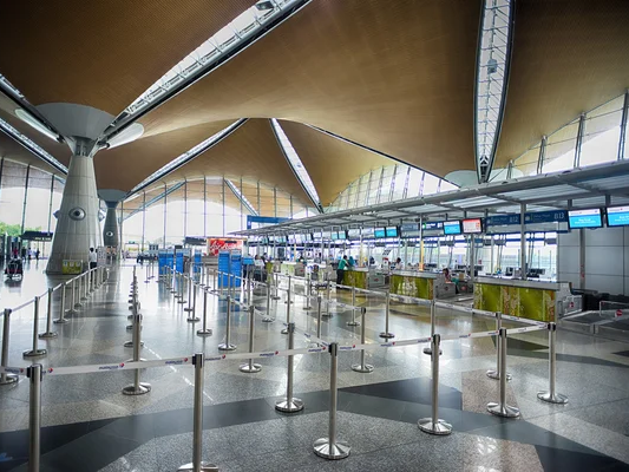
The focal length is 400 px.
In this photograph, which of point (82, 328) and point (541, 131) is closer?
point (82, 328)

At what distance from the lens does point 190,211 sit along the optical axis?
50377mm

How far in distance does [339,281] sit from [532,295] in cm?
1032

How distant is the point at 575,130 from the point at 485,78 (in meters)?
7.70

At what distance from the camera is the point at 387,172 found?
42852 mm

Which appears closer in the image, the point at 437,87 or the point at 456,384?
the point at 456,384

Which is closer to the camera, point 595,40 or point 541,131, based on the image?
point 595,40

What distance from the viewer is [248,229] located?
129 feet

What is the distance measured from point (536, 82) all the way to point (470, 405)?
978 inches

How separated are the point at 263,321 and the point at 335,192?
43.2m

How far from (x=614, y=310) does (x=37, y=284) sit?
2107 centimetres

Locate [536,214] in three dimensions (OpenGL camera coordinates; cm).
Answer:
(874, 86, -1608)

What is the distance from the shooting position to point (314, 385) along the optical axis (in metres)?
5.38

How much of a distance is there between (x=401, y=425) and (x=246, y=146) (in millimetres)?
43909

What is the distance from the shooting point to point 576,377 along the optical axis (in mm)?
6029

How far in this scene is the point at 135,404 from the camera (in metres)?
4.55

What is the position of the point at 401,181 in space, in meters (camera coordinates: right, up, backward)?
(8.56, 5.39, -39.83)

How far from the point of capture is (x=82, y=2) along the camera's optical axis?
1596cm

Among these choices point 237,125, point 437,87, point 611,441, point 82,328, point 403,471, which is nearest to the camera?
point 403,471

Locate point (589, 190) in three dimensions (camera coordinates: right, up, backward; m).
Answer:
(7.35, 1.21, -10.93)

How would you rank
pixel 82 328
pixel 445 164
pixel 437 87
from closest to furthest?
pixel 82 328
pixel 437 87
pixel 445 164

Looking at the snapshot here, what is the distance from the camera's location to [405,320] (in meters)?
10.9

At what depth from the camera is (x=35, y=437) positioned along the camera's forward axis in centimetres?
279
